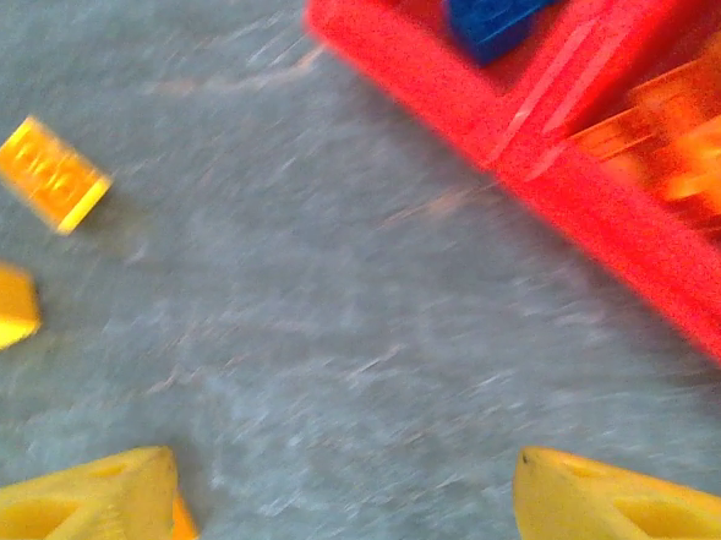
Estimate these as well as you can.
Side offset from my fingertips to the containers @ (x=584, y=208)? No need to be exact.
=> Right 9 centimeters
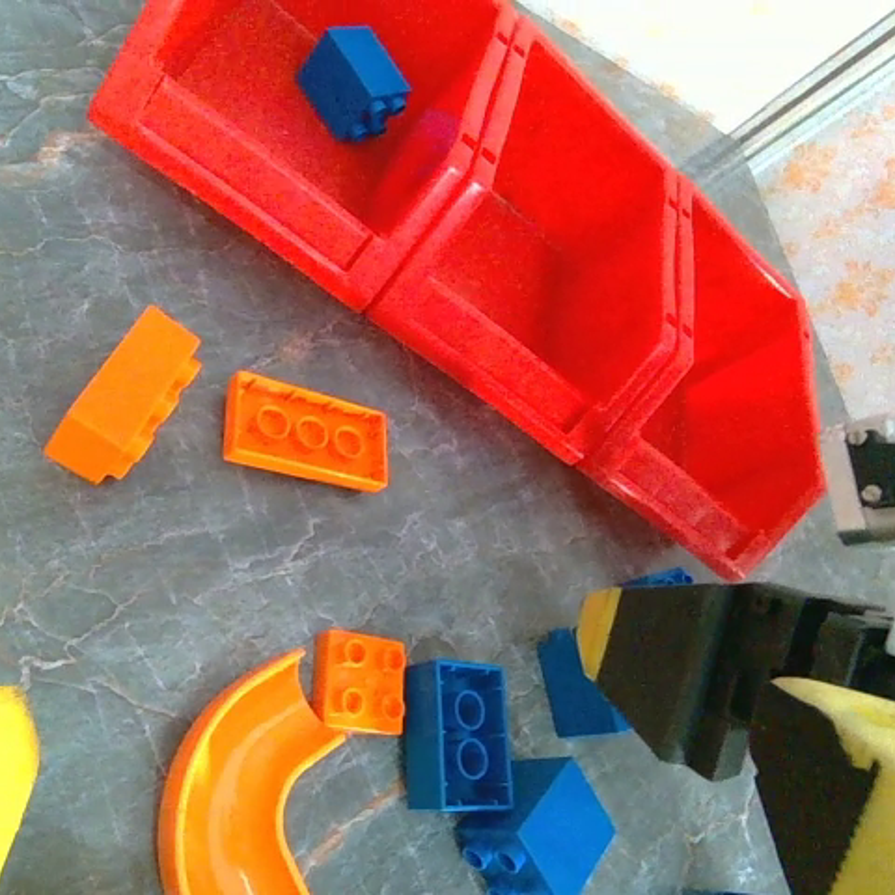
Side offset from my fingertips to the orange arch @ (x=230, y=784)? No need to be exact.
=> Left 4 centimeters
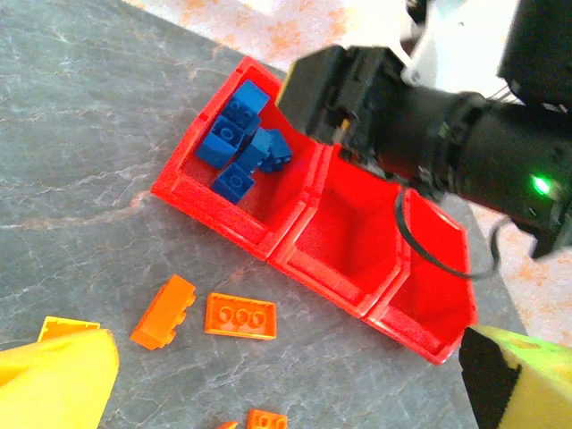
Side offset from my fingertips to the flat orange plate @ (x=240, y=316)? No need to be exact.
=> Left 4 centimeters
